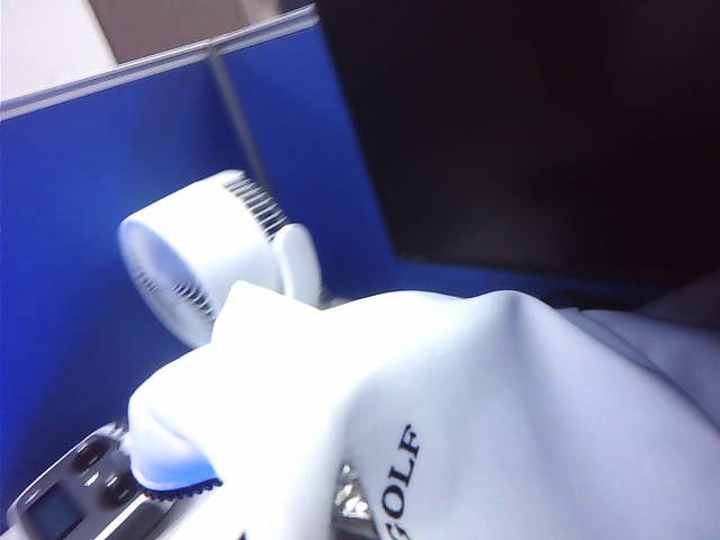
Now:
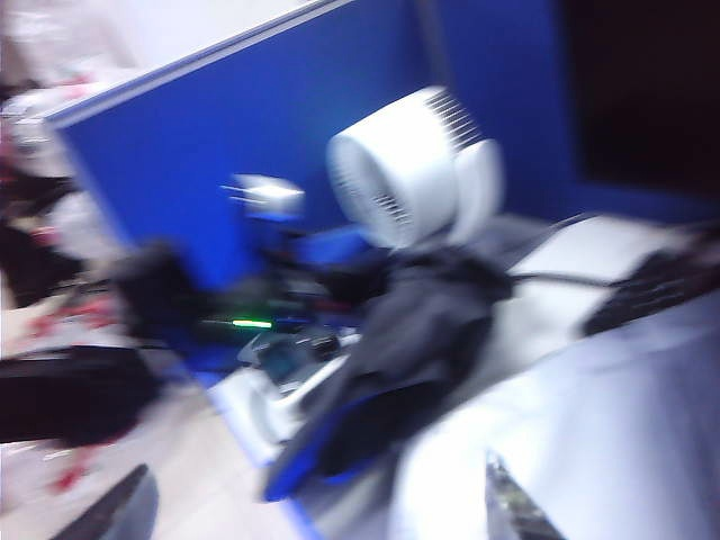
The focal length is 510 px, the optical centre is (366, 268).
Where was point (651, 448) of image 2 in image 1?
out of view
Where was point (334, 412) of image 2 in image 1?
out of view
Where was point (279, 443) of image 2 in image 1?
out of view
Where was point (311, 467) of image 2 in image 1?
out of view
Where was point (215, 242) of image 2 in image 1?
out of view
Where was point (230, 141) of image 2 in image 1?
out of view
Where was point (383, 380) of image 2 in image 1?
out of view
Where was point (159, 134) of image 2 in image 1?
out of view
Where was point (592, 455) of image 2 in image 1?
out of view
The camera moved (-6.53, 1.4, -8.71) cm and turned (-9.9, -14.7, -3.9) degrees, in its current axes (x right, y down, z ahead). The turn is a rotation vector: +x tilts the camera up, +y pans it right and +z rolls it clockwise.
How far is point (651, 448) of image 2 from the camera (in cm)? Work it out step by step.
Match in image 1: out of view, so can't triangulate
Estimated depth: about 34.1 cm
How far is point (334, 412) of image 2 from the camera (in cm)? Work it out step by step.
Match in image 1: out of view, so can't triangulate
Estimated depth: about 52.1 cm
